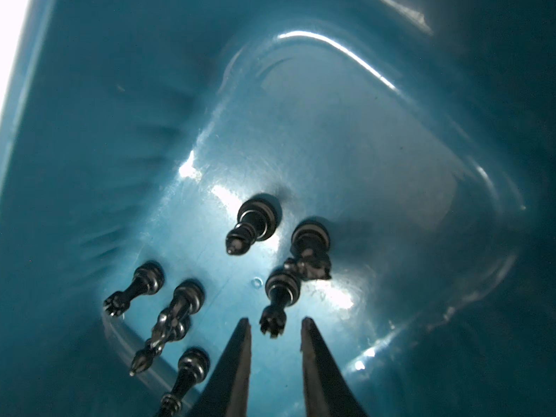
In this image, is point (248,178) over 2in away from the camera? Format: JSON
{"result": true}

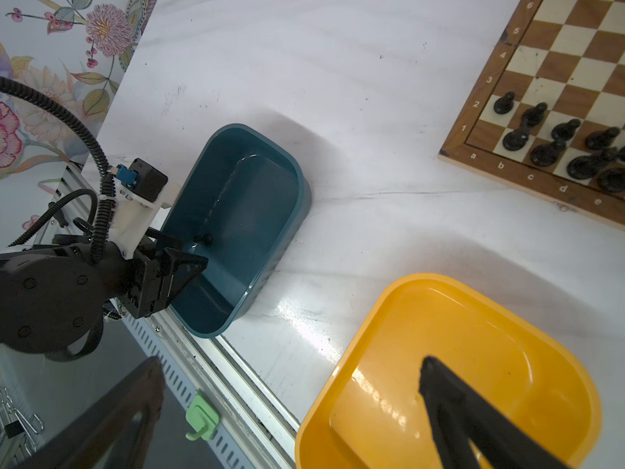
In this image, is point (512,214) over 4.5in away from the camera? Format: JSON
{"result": true}

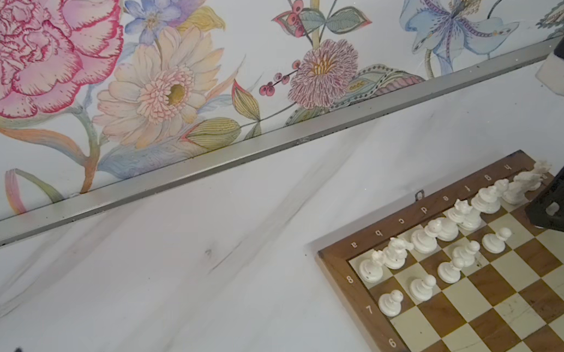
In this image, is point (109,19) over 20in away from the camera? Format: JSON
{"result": false}

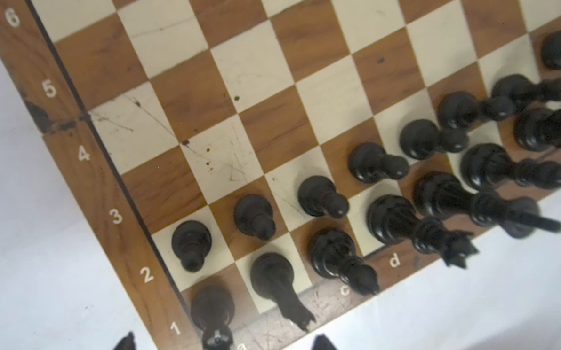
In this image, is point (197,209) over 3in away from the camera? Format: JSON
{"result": true}

